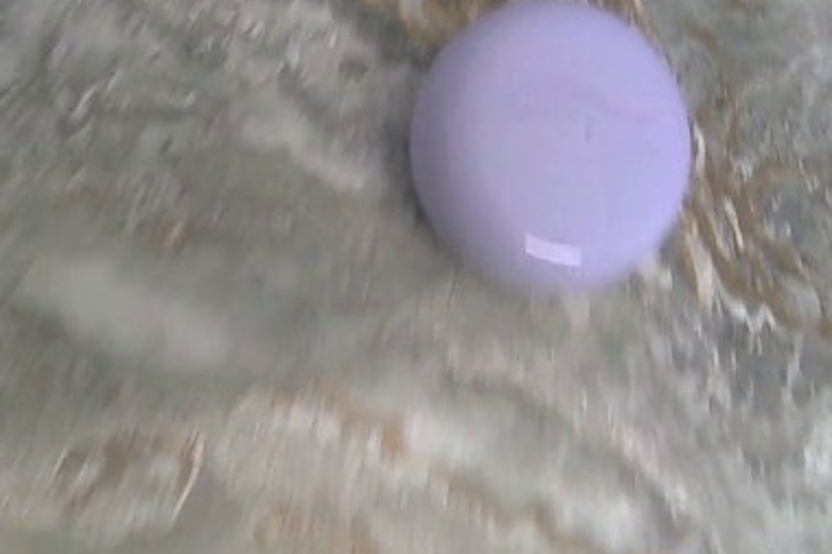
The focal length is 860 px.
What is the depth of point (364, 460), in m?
0.146
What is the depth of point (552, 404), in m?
0.157
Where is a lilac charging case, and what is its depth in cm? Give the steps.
Position in the image: (550, 119)
Edges: (550, 3), (550, 290)
Span in pixels = 290 - 3 = 287 px
Physical span: about 4.7 cm
Depth = focal length * physical span / span in pixels = 860 * 4.7 / 287 = 14.1 cm
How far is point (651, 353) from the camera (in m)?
0.163
